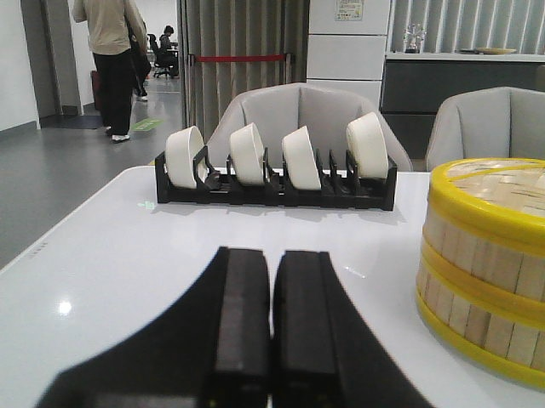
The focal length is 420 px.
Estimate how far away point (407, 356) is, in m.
0.38
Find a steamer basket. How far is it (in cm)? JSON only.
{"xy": [481, 272], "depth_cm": 35.4}
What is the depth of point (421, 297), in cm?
43.4
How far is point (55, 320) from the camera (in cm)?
41.4
